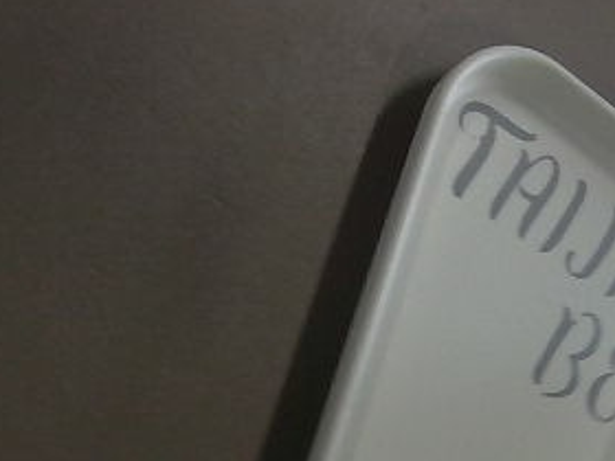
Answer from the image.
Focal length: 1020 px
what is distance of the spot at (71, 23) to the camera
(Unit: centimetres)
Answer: 22.6 cm
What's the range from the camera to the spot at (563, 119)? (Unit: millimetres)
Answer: 298 mm
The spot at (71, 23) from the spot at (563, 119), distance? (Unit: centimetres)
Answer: 14.5 cm
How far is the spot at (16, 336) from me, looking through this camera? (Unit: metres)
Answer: 0.210 m
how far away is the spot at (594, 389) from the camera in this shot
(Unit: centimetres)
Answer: 29.2 cm
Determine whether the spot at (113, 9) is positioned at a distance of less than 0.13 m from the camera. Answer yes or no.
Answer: no
